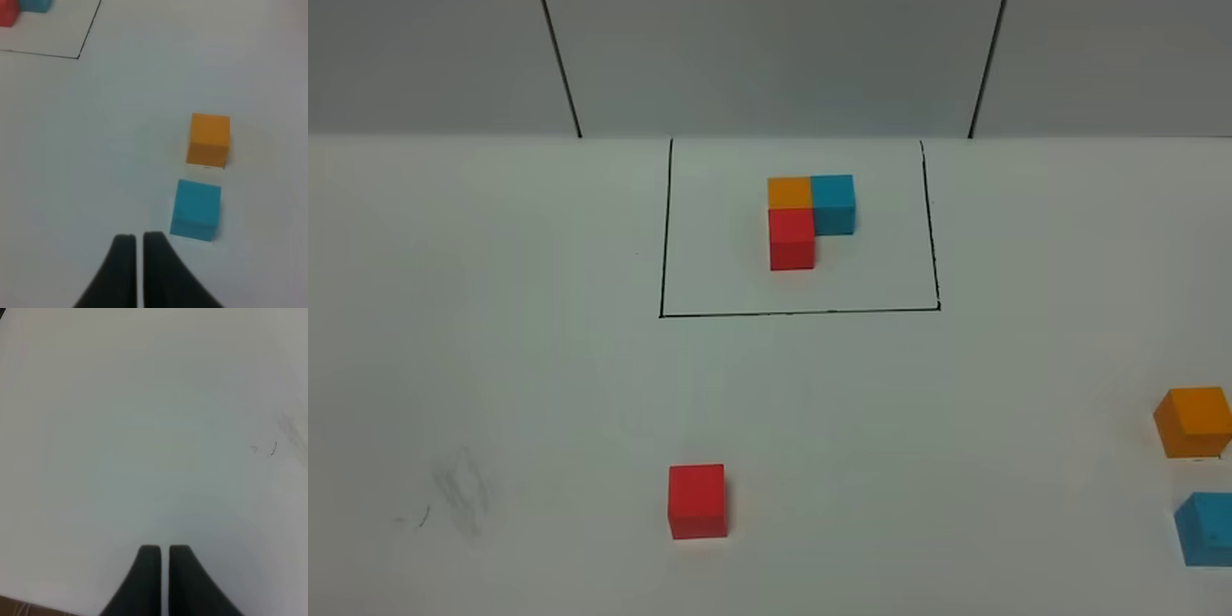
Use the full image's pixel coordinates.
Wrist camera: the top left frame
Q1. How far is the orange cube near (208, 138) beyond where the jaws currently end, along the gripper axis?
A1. 10.7 inches.

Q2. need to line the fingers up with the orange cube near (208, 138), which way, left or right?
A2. Right.

